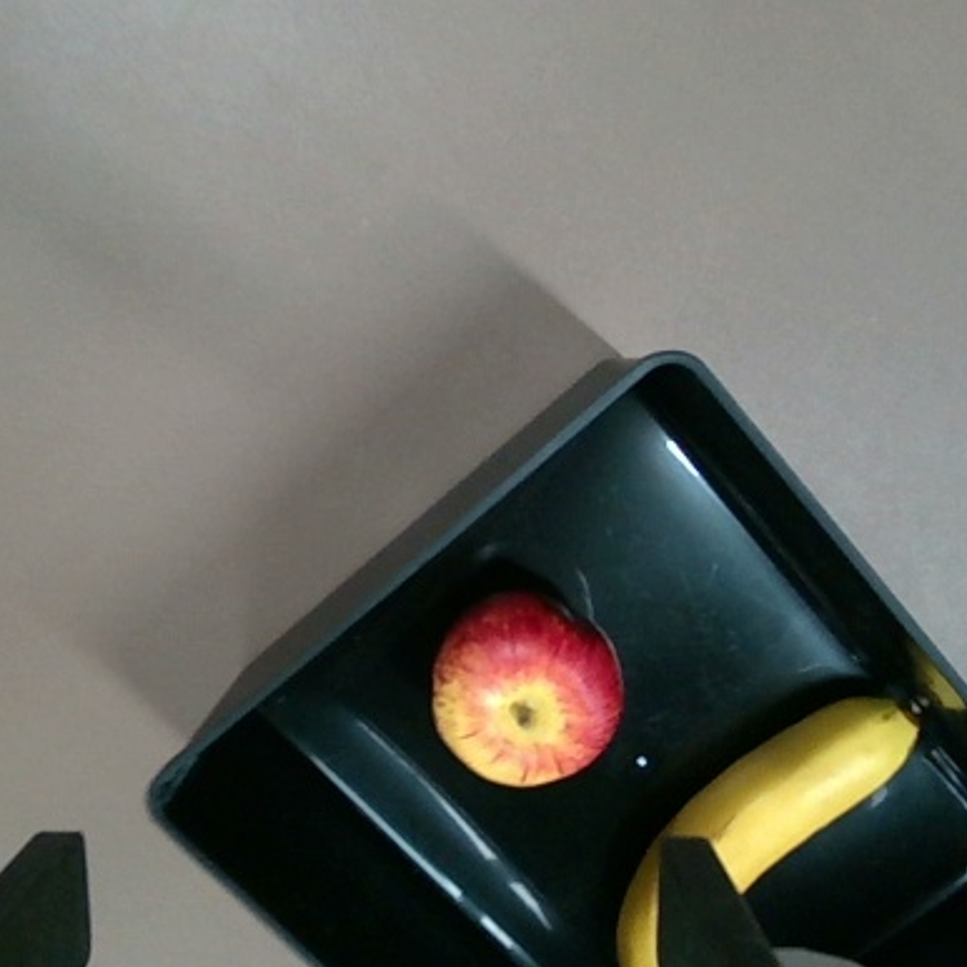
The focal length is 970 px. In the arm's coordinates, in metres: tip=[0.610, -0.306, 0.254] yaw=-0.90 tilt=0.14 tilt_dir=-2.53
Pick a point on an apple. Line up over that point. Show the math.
Apple: at (529, 697)
Where the gripper would land: (412, 551)
Offset right in the image ~ 0.044 m
Offset up in the image ~ -0.049 m
Image right, in the arm's axes = (cos(yaw), sin(yaw)) = (cos(-0.90), sin(-0.90)) = (0.622, -0.783)
Image up, in the arm's axes = (-sin(yaw), cos(yaw)) = (0.783, 0.622)
Move = offset right * image right + offset up * image up = 0.044 * (0.622, -0.783) + (-0.049) * (0.783, 0.622) = (-0.011, -0.065) m
New position = tip + move = (0.610, -0.306) + (-0.011, -0.065) = (0.599, -0.371) m
Length of the move = sqrt((-0.011)**2 + (-0.065)**2) = 0.066 m
Already lined up (within 0.02 m)? 0.066 >= 0.02, so no
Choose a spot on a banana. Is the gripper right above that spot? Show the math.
Banana: at (840, 755)
Where the gripper would land: (412, 551)
Offset right in the image ~ 0.176 m
Offset up in the image ~ -0.090 m
Image right, in the arm's axes = (cos(yaw), sin(yaw)) = (cos(-0.90), sin(-0.90)) = (0.622, -0.783)
Image up, in the arm's axes = (-sin(yaw), cos(yaw)) = (0.783, 0.622)
Move = offset right * image right + offset up * image up = 0.176 * (0.622, -0.783) + (-0.090) * (0.783, 0.622) = (0.039, -0.194) m
New position = tip + move = (0.610, -0.306) + (0.039, -0.194) = (0.649, -0.500) m
Length of the move = sqrt(0.039**2 + (-0.194)**2) = 0.198 m
Lined up (within 0.02 m)? 0.198 >= 0.02, so no
